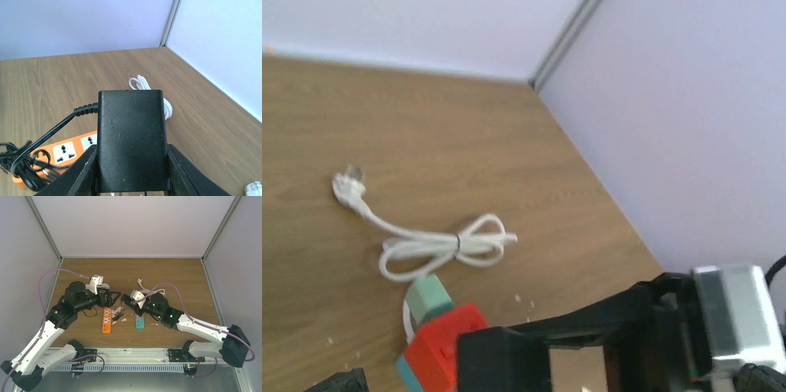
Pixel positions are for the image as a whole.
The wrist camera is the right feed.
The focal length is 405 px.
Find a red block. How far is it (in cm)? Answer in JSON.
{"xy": [443, 352], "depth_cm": 33.6}
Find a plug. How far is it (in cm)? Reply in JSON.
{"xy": [504, 373], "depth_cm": 16.8}
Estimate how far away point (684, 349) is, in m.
0.205
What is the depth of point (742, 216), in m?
0.703
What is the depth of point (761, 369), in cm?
8.4
